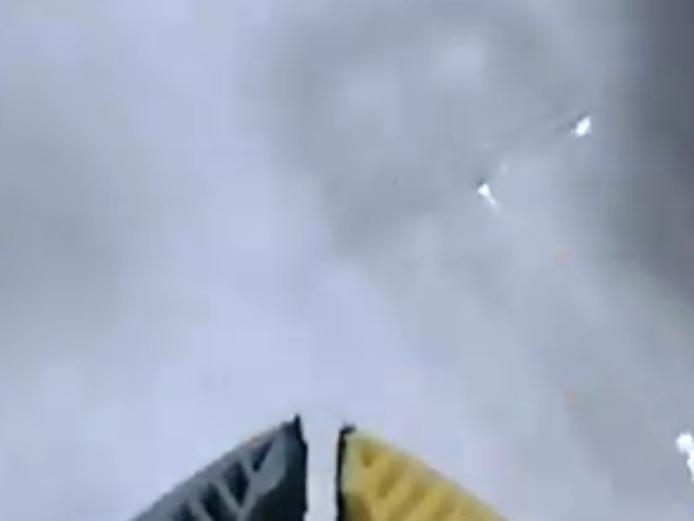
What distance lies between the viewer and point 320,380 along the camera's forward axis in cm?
18.2

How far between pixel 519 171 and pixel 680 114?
0.029 metres

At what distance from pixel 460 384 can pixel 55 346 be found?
0.069 meters

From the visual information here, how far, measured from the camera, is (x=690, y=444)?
183mm

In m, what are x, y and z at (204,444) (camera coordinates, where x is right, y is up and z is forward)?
(-0.024, -0.031, 0.183)

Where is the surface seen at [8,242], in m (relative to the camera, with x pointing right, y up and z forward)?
(-0.056, 0.003, 0.179)

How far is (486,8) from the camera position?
17.7cm

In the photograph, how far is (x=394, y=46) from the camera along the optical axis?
0.177m

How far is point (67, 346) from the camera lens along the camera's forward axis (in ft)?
0.592

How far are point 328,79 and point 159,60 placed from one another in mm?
28

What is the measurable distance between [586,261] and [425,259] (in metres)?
0.028

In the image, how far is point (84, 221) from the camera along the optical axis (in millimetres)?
179

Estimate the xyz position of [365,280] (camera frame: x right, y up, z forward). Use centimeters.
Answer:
(0.3, -0.3, 18.1)

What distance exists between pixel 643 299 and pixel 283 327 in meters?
0.062

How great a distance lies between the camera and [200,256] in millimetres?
180

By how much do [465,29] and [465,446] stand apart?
7.1 cm

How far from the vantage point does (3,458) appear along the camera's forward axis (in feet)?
0.595

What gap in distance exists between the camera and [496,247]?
0.592 feet
